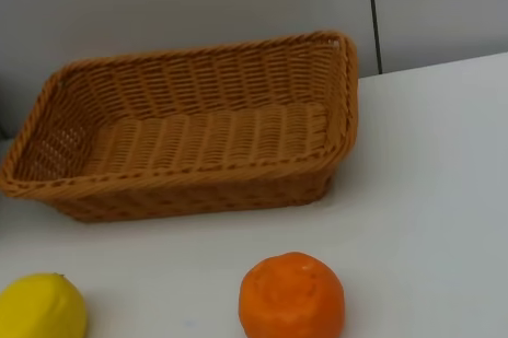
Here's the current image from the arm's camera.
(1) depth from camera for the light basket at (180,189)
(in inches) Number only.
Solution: 20
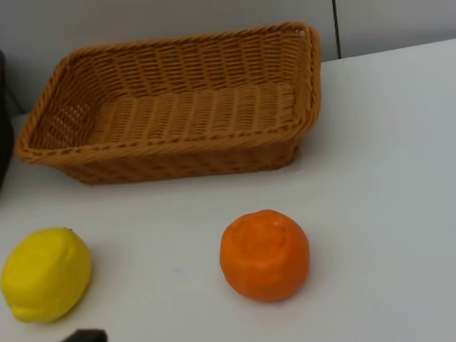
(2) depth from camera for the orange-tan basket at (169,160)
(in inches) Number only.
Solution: 21
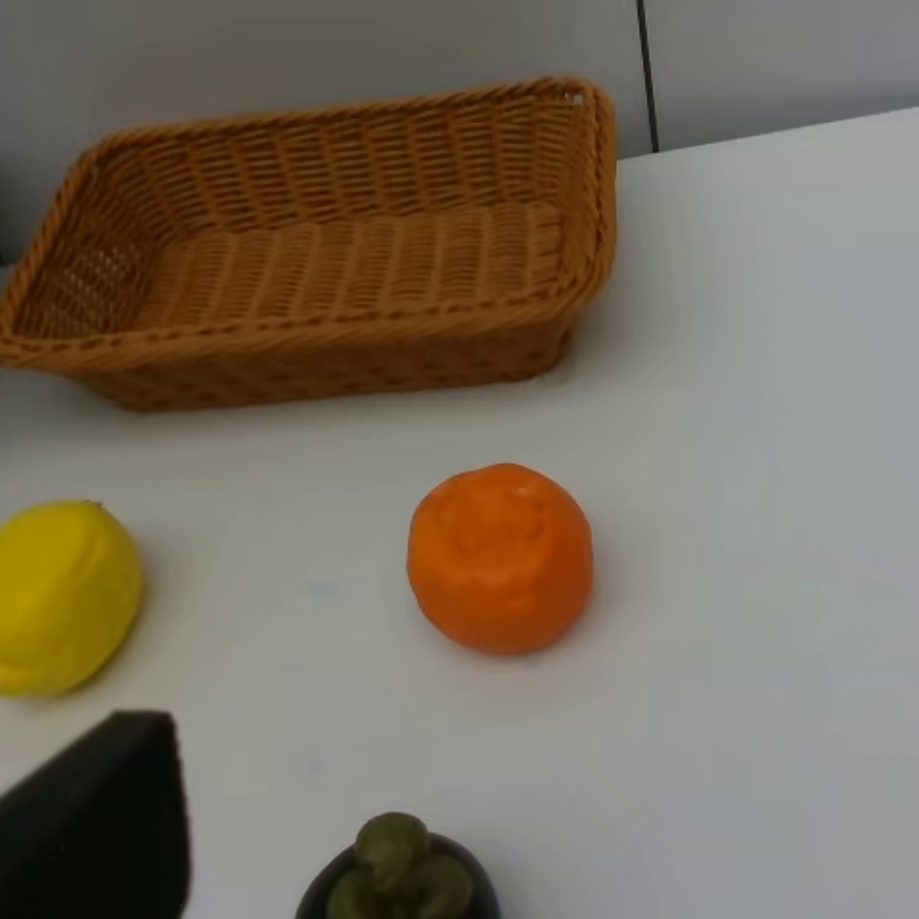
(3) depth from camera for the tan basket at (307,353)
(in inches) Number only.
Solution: 20
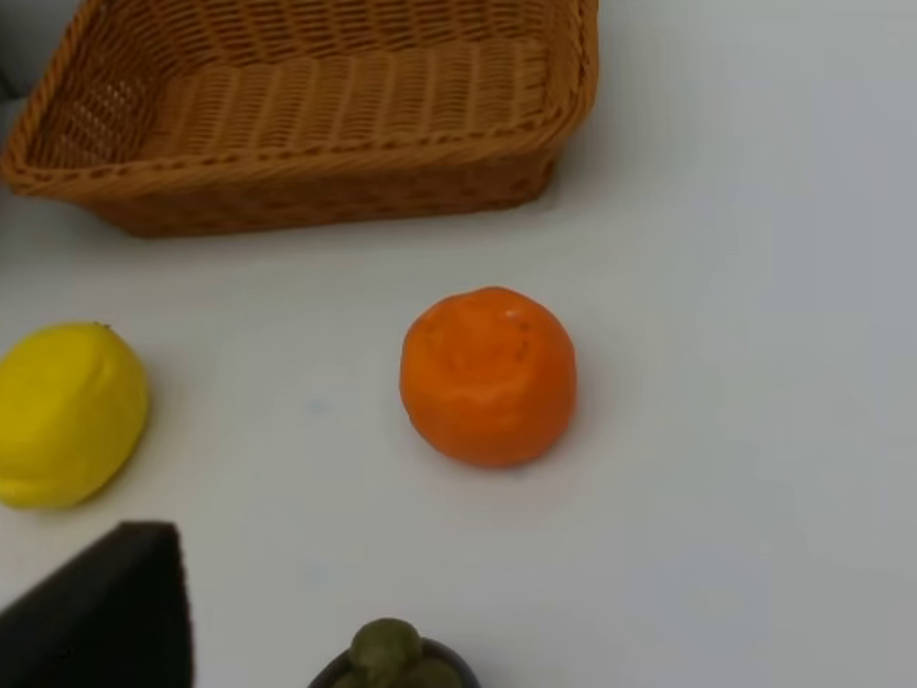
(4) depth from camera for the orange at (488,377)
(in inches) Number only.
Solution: 16
